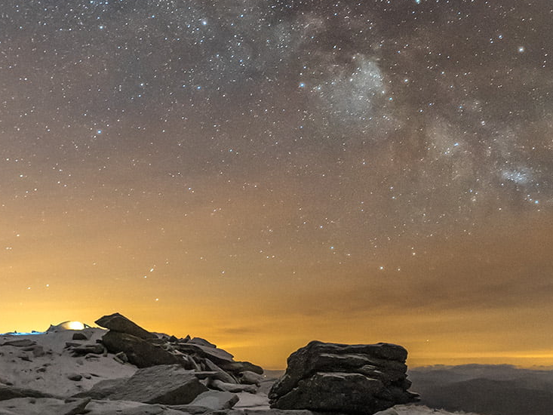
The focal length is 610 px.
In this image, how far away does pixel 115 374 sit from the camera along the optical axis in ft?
76.8

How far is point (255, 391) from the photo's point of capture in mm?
22604

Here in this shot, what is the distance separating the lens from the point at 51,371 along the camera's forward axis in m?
22.7

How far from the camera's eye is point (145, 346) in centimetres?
2731

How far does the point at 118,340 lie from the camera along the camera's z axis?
28110 mm

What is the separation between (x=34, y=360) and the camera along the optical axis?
79.6ft
